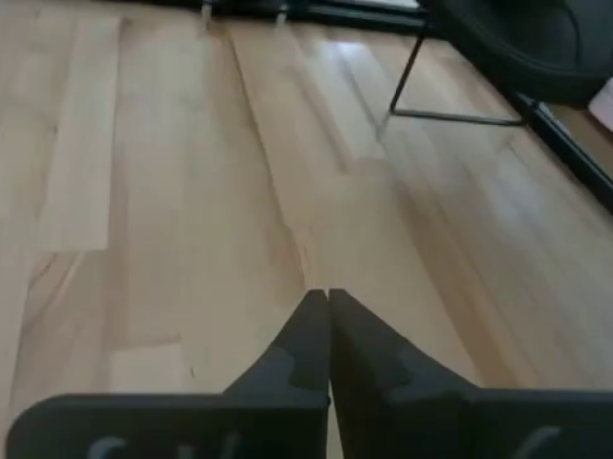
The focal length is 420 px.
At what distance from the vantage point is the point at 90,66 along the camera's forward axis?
434 millimetres

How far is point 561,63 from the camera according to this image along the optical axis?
25.4 cm

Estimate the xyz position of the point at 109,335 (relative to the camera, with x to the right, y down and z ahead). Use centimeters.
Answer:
(-12.4, 6.7, 25.5)

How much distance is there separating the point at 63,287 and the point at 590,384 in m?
0.386

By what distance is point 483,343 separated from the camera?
1.043 ft

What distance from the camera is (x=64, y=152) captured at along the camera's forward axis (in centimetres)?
34.7

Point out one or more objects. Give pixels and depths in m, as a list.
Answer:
- black slide [576, 51]: 0.249 m

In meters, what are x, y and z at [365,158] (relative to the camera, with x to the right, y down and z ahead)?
(0.061, -0.074, 0.435)

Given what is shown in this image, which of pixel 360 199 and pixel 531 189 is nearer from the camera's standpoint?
pixel 360 199

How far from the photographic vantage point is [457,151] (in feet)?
1.585

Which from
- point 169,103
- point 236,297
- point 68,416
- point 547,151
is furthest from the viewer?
point 547,151

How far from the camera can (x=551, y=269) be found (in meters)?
0.390

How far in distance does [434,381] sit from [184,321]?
0.237 metres

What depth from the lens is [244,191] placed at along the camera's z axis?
1.194 ft

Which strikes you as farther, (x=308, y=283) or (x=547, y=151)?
(x=547, y=151)

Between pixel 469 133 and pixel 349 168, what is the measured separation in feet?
0.635

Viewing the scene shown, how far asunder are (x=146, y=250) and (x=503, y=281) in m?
0.298

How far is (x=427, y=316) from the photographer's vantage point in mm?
323
